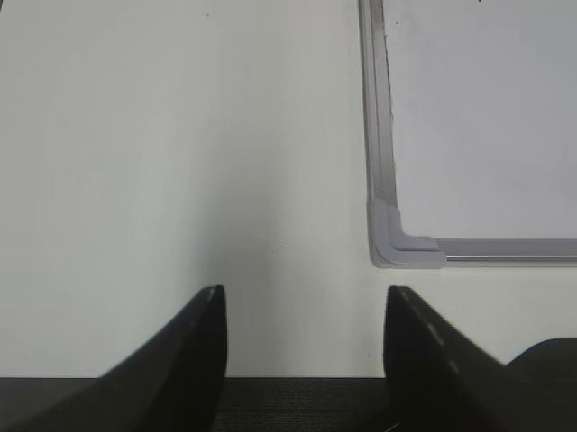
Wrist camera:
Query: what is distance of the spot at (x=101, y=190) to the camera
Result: 34.8 cm
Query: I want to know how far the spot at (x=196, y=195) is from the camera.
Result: 34.4 cm
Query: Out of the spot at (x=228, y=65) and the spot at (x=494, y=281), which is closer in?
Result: The spot at (x=494, y=281)
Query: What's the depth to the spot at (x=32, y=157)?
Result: 36.1 cm
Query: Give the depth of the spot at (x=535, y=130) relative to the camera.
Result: 34.4 cm
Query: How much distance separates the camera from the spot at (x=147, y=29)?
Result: 40.0 cm
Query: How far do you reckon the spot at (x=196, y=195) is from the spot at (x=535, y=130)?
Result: 26.6 cm
